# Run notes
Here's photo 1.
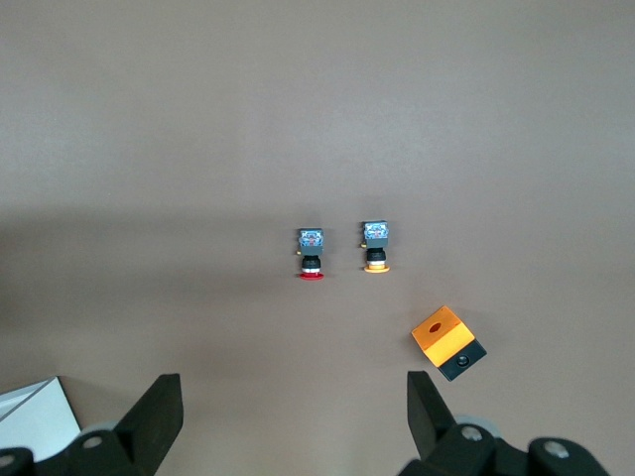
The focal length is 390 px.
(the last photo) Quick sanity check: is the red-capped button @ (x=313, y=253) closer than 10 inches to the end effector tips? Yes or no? No.
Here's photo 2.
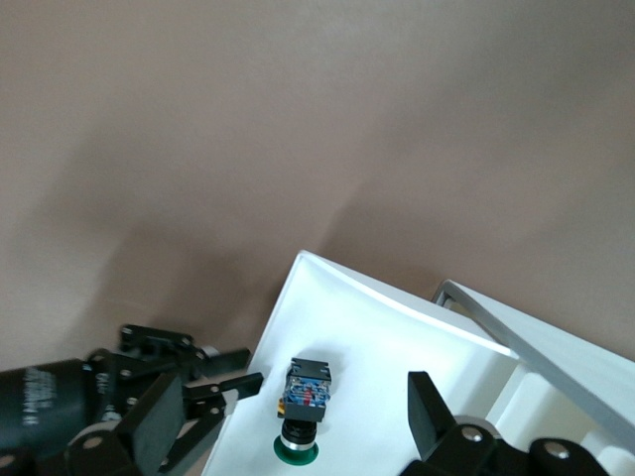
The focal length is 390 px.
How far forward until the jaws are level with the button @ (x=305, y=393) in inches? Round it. Roughly 5 inches.
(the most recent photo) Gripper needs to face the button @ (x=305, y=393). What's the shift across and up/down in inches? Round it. Right: 0 inches, down: 3 inches.
